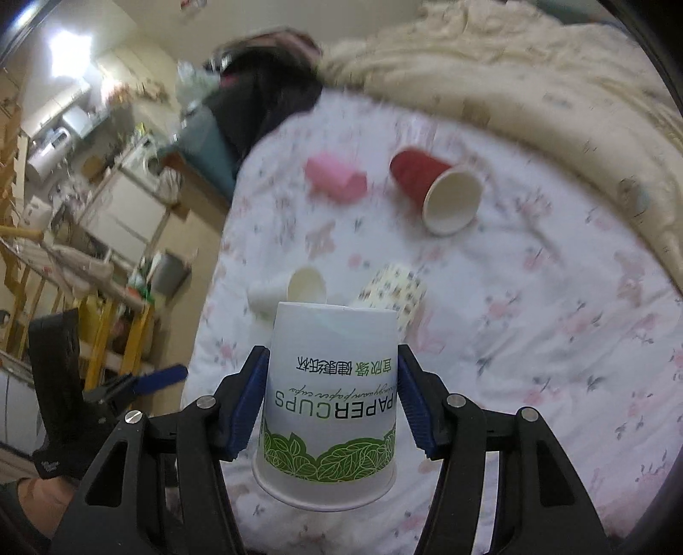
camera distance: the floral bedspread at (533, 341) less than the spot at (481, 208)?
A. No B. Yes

B

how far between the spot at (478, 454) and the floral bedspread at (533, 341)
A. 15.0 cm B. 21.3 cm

B

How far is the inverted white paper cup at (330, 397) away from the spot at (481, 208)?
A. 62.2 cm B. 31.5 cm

B

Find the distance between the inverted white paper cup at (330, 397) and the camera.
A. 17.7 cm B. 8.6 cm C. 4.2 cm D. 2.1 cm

B

